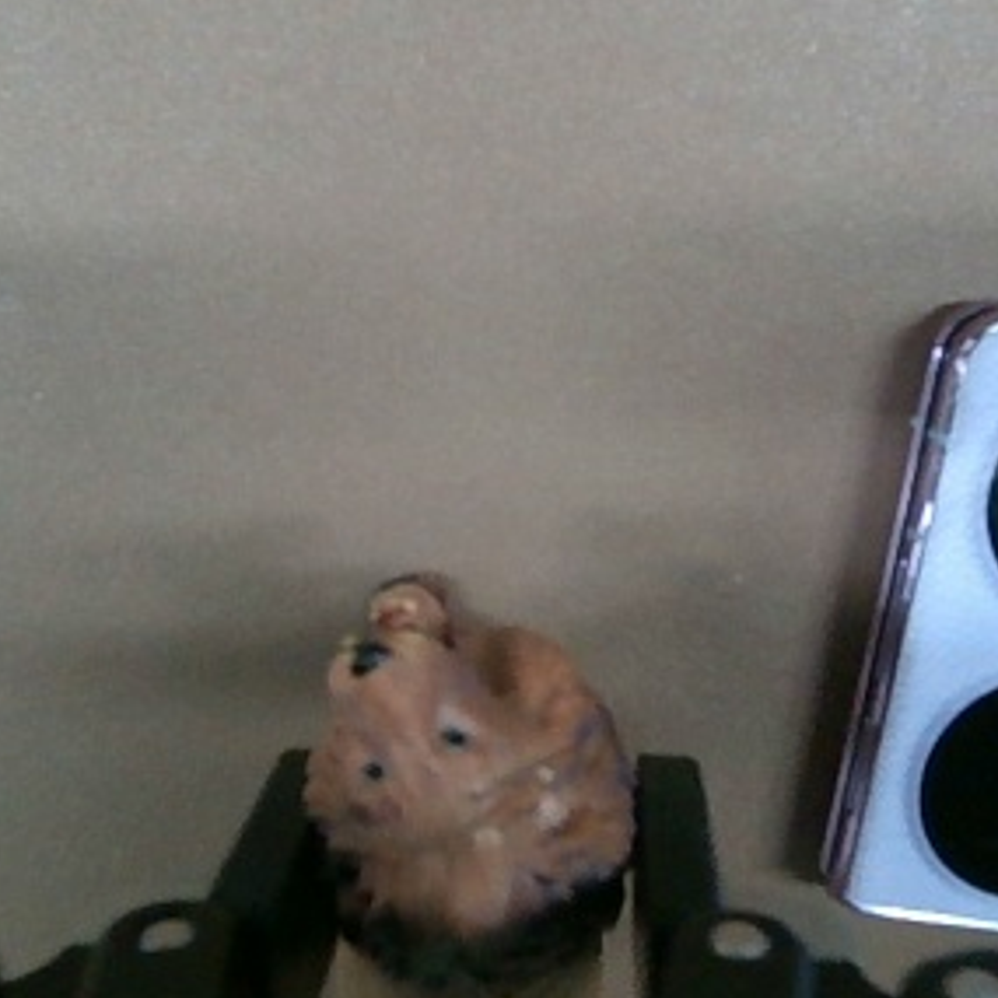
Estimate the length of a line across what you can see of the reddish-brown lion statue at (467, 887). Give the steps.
Physical size ≈ 2.8 cm
Opposite edges: (334, 887), (625, 887)
Size in pixels = 625 - 334 = 291 px
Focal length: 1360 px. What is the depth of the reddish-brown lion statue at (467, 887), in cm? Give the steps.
Distance = focal length × physical size / size in pixels = 1360 × 2.8 / 291 = 13.1 cm
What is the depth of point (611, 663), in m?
0.189
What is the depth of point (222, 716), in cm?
18.7
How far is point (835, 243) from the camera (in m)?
0.182
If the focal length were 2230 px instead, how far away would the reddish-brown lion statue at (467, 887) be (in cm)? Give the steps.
Distance = focal length × physical size / size in pixels = 2230 × 2.8 / 291 = 21.5 cm
